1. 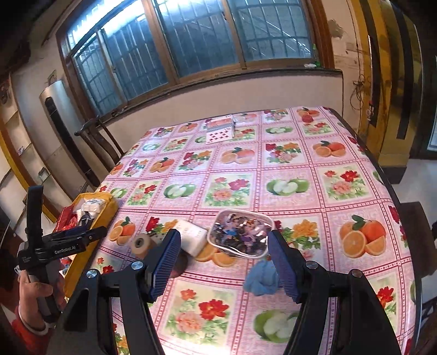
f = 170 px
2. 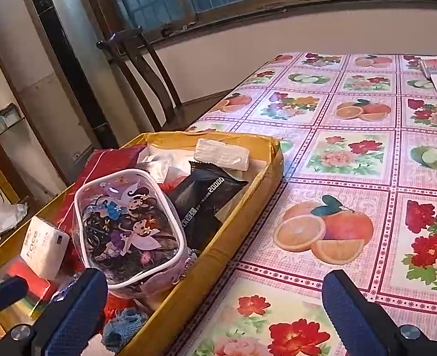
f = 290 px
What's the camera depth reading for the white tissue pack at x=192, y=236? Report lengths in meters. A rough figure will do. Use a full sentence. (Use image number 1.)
The estimated depth of the white tissue pack at x=192, y=236 from the camera is 0.27m.
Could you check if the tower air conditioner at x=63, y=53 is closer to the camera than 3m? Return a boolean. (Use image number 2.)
true
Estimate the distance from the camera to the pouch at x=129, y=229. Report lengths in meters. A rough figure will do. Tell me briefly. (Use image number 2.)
The pouch at x=129, y=229 sits 0.19m from the camera.
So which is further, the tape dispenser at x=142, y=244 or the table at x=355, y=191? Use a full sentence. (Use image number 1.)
Of the pair the tape dispenser at x=142, y=244 and the table at x=355, y=191, the one farther out is the table.
